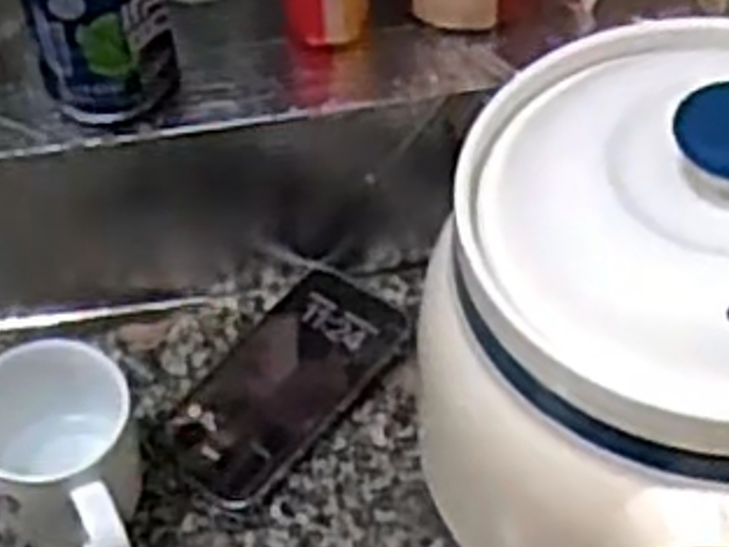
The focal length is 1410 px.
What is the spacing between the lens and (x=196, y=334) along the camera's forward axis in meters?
0.777

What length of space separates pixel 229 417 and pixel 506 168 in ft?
0.775

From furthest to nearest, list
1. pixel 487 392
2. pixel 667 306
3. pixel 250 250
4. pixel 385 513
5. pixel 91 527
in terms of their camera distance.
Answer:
pixel 250 250
pixel 385 513
pixel 91 527
pixel 487 392
pixel 667 306

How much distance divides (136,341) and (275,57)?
175 millimetres

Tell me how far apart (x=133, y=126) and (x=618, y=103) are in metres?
0.257

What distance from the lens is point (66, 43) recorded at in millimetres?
662

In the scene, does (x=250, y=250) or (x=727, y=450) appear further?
(x=250, y=250)

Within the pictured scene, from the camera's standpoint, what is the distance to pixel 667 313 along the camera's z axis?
1.694ft

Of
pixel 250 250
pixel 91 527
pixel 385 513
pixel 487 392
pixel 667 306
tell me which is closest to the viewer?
pixel 667 306

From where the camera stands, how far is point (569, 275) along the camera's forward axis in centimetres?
53.2

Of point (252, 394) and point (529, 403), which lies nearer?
point (529, 403)

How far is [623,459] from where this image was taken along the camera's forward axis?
1.759 ft

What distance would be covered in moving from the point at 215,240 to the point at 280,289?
0.048 meters

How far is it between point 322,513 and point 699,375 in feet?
0.820

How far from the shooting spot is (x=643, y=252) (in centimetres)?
52.9

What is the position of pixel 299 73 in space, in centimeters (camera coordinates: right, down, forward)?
(-3.3, -10.3, 71.9)

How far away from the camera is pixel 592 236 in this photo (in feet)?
1.768

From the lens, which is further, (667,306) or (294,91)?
(294,91)

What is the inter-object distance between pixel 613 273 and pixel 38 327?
0.372 m

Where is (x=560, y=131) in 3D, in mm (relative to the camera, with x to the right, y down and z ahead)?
(78, -57, 566)

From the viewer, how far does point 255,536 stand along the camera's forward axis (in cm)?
69.5

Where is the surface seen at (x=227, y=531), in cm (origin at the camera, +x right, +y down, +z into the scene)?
(-6.8, 12.6, 69.6)

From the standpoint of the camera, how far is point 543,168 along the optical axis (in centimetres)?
56.1
